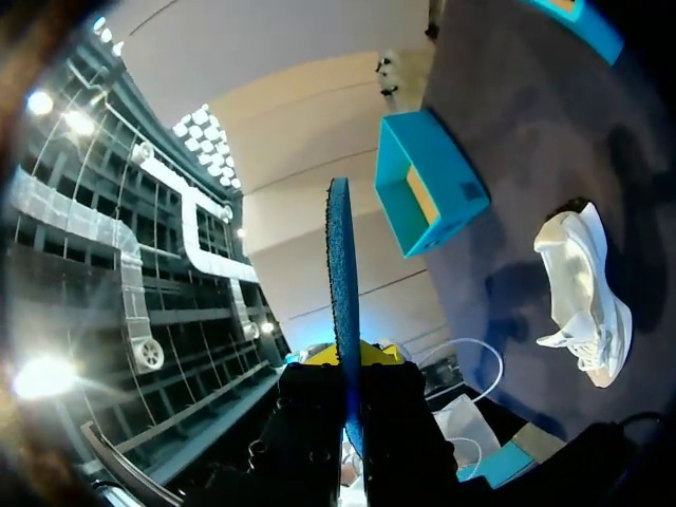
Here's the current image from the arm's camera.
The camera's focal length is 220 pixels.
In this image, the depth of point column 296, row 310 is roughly 195 centimetres.
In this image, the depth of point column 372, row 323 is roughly 194 centimetres.
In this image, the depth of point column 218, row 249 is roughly 609 centimetres.
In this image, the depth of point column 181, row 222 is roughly 439 centimetres.
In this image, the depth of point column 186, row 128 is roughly 369 centimetres.
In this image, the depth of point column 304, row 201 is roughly 191 centimetres.
